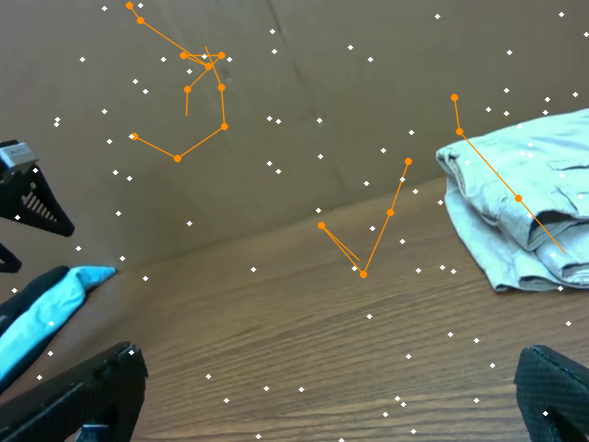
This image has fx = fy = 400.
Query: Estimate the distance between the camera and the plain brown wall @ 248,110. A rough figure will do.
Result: 612 millimetres
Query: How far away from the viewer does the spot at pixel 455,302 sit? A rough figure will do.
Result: 354 millimetres
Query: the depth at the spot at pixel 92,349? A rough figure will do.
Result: 572 millimetres
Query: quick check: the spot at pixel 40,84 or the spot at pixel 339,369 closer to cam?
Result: The spot at pixel 339,369
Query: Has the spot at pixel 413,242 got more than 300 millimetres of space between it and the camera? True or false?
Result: True
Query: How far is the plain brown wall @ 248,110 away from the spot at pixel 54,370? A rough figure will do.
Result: 449 millimetres
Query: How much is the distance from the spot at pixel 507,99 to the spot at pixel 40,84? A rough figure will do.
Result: 703 millimetres
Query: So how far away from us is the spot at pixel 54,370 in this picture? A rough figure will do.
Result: 564 millimetres
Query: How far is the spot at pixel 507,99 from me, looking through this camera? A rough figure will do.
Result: 538 millimetres
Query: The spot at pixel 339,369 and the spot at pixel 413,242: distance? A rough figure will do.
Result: 193 millimetres
